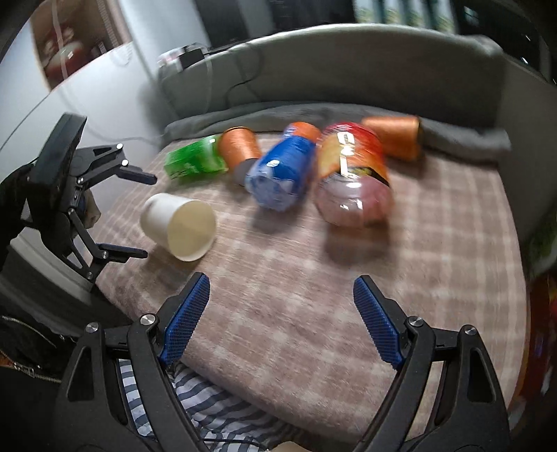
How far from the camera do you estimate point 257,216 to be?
0.279m

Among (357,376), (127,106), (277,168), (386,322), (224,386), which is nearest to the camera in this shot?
(386,322)

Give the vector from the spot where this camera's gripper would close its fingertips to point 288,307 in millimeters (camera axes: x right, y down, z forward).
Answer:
(7, 46, 60)

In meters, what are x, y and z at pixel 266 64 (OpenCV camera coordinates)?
(-0.027, -0.311, 0.347)

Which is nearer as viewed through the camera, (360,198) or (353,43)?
(360,198)

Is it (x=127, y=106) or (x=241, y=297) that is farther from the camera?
(x=127, y=106)

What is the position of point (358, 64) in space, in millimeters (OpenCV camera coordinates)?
(133, -264, 277)

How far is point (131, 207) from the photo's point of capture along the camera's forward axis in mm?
399

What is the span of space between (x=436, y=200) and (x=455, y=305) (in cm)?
13.5

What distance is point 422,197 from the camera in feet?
0.741

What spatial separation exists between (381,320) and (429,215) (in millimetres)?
194

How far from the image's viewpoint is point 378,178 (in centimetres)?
17.4

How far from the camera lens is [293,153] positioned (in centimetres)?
25.2

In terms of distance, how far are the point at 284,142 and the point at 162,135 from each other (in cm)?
56.2

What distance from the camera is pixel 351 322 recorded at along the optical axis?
0.539 ft

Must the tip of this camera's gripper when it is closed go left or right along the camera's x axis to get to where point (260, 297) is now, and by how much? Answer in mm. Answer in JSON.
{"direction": "left", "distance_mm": 21}

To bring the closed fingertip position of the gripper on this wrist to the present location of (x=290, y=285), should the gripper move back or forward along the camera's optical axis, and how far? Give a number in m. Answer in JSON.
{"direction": "forward", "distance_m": 0.075}

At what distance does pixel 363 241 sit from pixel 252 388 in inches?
7.18

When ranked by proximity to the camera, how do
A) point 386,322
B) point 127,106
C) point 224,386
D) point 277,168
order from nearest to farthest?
1. point 386,322
2. point 224,386
3. point 277,168
4. point 127,106

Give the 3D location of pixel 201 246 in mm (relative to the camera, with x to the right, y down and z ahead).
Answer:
(-96, 33, 251)

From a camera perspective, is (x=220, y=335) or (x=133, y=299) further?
(x=133, y=299)

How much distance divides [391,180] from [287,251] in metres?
0.168

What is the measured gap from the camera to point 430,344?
2.14 inches

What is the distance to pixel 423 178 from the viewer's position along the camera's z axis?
0.801 ft

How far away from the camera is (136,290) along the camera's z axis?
24.6cm

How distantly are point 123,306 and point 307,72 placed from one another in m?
0.507

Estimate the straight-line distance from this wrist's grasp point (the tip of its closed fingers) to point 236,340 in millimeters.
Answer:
103
